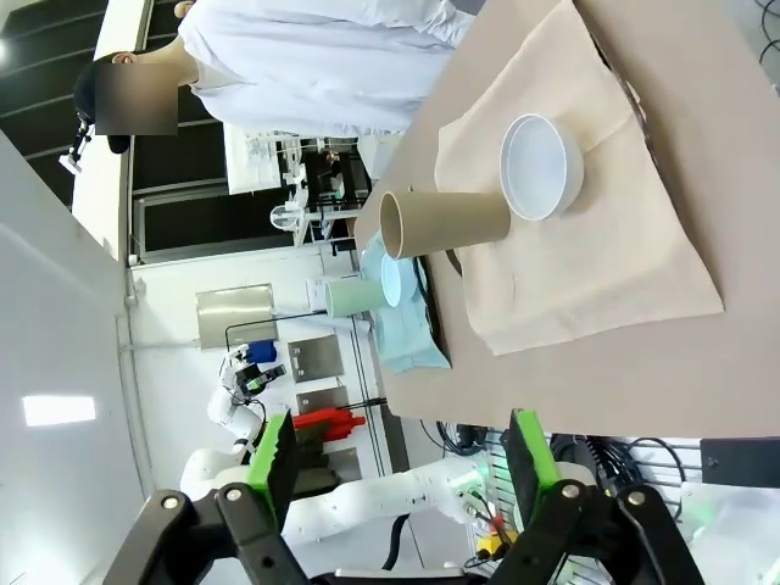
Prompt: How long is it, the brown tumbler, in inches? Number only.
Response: 6.8

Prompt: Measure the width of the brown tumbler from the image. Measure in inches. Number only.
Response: 2.8

